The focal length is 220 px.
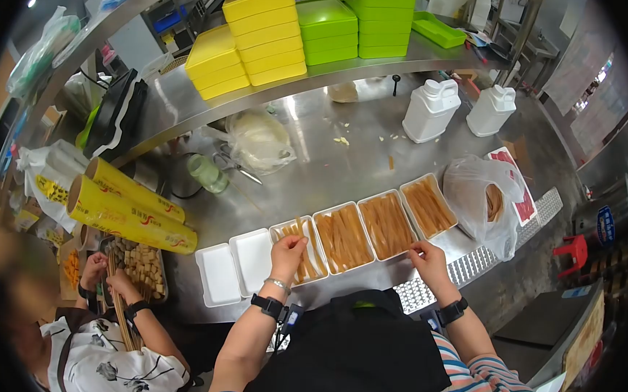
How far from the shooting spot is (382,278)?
526 millimetres

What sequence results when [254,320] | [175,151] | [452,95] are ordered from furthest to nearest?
[175,151] > [452,95] > [254,320]

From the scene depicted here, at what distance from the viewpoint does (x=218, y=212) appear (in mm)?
628

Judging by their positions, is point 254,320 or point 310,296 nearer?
point 254,320

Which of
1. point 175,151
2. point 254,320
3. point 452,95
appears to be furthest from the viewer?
point 175,151

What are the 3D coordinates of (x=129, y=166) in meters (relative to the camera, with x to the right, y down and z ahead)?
(-0.579, -0.087, 0.518)

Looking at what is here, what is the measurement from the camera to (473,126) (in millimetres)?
595

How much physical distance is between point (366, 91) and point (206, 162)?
2.109 feet

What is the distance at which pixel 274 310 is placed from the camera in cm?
37.4

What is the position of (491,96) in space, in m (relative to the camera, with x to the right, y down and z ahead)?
(0.539, -0.296, 0.464)

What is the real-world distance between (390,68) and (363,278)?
1.722 ft

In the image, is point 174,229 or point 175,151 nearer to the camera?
point 174,229

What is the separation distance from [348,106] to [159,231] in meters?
0.706

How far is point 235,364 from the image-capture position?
0.276 metres

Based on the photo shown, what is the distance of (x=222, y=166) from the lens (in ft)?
2.236

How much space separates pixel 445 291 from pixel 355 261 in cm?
23.8

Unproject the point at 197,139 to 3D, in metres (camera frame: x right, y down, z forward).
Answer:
(-0.440, -0.209, 0.742)

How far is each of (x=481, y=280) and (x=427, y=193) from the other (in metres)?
1.078

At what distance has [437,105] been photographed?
1.586 ft

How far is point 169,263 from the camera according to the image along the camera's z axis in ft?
1.910

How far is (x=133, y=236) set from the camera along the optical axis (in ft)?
1.230

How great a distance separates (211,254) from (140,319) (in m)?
0.284
